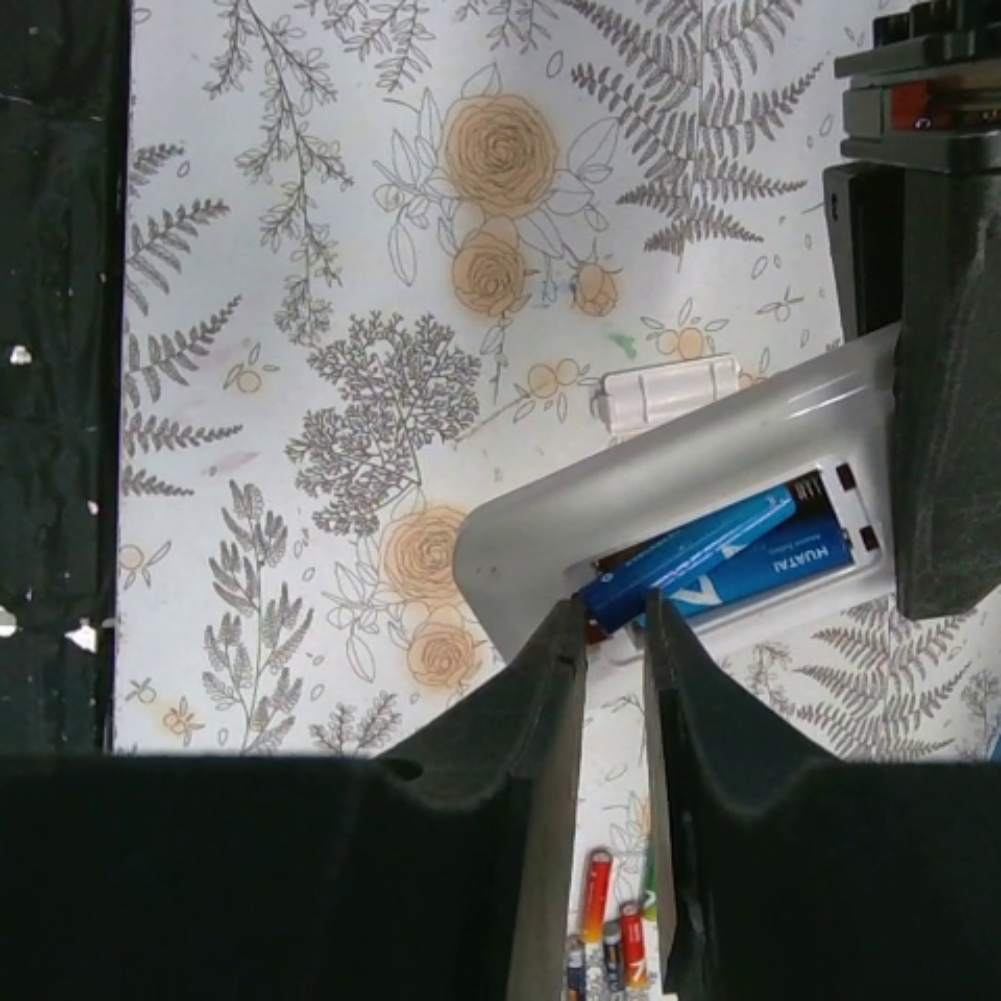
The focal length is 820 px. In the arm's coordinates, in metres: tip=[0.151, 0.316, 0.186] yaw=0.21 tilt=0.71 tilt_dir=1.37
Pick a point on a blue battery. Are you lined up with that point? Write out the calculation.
Blue battery: pixel (716, 536)
Spot straight below the gripper: (607, 607)
Offset right in the picture ~ 0.019 m
Offset up in the picture ~ 0.013 m
Picture right, in the arm's axes = (cos(yaw), sin(yaw)) = (cos(0.21), sin(0.21)) = (0.978, 0.208)
Picture up, in the arm's axes = (-sin(yaw), cos(yaw)) = (-0.208, 0.978)
Move = offset right * picture right + offset up * picture up = 0.019 * (0.978, 0.208) + 0.013 * (-0.208, 0.978) = (0.016, 0.017) m
Target = tip + move = (0.151, 0.316) + (0.016, 0.017) = (0.167, 0.333) m
Length of the move = sqrt(0.016**2 + 0.017**2) = 0.023 m
Lined up (within 0.02 m)? 0.023 >= 0.02, so no
